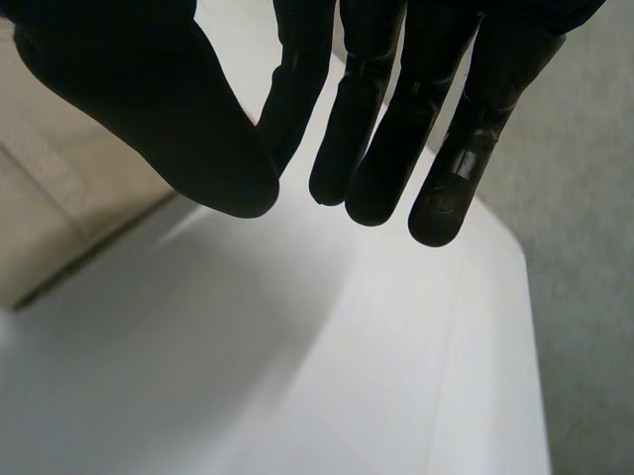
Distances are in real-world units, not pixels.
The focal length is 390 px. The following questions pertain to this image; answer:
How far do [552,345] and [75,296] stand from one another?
0.80 metres

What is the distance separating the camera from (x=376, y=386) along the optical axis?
0.844 feet

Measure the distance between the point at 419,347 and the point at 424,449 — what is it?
7.4 cm

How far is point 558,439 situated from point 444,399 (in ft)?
2.36

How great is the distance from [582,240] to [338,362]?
56.7 centimetres

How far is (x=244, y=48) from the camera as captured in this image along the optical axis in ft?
1.50

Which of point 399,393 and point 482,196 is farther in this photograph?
point 482,196

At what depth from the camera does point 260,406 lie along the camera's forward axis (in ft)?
0.65

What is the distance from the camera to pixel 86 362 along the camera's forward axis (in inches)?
6.32

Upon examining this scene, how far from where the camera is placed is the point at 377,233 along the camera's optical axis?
0.35 m

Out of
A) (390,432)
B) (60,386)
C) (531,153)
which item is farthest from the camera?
(531,153)

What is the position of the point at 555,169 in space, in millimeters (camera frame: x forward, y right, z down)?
(596, 372, -100)

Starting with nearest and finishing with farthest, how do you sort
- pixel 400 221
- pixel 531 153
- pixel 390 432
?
1. pixel 390 432
2. pixel 400 221
3. pixel 531 153

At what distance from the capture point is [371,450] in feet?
0.76

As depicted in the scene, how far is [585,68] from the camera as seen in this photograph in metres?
0.53

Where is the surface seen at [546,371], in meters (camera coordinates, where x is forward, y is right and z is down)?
(0.750, 0.452, 0.267)

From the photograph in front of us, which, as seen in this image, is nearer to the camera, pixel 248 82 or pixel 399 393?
pixel 399 393

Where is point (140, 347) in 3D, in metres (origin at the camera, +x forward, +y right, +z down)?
(0.176, -0.079, 0.052)

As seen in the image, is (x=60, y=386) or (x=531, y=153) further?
(x=531, y=153)

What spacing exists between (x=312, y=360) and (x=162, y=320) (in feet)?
0.30

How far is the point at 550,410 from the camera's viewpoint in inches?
30.84

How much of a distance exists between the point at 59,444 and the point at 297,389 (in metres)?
0.11

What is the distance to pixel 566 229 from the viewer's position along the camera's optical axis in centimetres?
62.5
